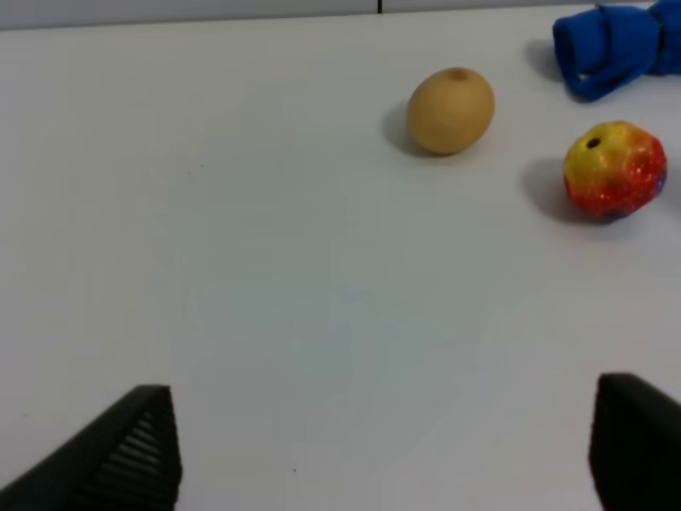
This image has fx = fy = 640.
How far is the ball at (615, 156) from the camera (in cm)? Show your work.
True span ≈ 6.7 cm
Edge pixels: (615, 121), (615, 218)
Apparent span = 218 - 121 = 97 px
Distance from the camera = focal length × true span / apparent span = 640 × 6.7 / 97 = 44.2 cm
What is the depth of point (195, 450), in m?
0.38
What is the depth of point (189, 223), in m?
0.49
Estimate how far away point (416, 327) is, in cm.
43.2
